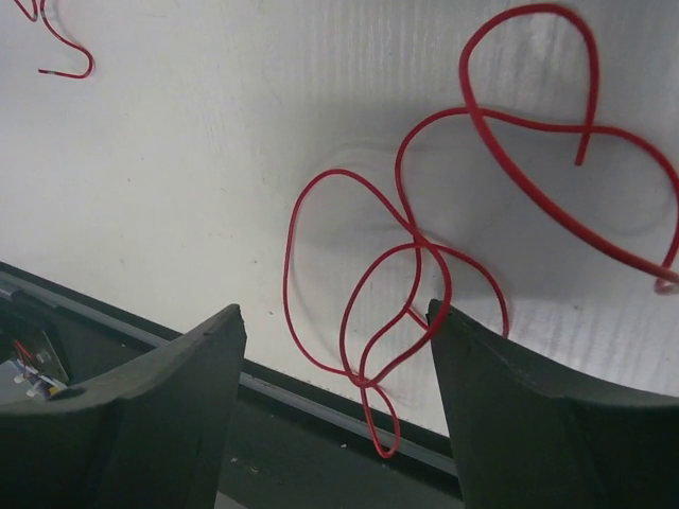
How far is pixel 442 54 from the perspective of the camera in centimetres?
11.7

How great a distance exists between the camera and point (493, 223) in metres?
0.13

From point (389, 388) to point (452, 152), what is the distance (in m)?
0.11

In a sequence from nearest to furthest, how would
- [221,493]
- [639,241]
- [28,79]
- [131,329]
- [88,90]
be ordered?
1. [639,241]
2. [88,90]
3. [28,79]
4. [131,329]
5. [221,493]

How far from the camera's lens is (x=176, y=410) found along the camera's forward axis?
0.09 m

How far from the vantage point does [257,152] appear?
16.6 centimetres

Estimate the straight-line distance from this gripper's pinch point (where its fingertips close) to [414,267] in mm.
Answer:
32

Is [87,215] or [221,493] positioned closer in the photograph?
[87,215]

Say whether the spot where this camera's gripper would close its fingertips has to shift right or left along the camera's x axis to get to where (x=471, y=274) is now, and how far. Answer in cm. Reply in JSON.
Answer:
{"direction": "right", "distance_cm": 4.7}

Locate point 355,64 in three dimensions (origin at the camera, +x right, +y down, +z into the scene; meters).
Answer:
(0.005, -0.062, 0.130)

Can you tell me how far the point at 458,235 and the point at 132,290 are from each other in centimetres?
22.0

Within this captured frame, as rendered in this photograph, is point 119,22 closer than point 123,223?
Yes

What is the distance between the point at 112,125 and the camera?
0.20 metres

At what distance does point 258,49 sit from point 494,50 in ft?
0.26

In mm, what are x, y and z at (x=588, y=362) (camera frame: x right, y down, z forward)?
(82, 34, 137)

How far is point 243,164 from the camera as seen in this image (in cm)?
17.2

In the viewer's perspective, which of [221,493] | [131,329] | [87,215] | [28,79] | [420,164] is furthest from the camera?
[221,493]

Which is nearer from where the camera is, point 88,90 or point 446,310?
point 446,310

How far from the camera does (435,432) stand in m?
0.19

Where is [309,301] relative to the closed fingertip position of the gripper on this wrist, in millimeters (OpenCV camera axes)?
(-13, 1, 41)

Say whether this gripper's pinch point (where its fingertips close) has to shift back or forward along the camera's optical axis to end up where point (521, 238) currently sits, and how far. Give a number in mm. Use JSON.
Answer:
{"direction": "back", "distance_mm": 20}

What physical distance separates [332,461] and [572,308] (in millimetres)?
167

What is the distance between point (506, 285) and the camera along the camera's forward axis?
139 mm

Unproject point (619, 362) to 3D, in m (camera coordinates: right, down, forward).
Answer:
(0.089, 0.033, 0.132)

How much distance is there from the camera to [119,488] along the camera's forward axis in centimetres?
6.6

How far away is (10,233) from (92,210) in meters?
0.14

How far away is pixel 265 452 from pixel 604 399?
25.2cm
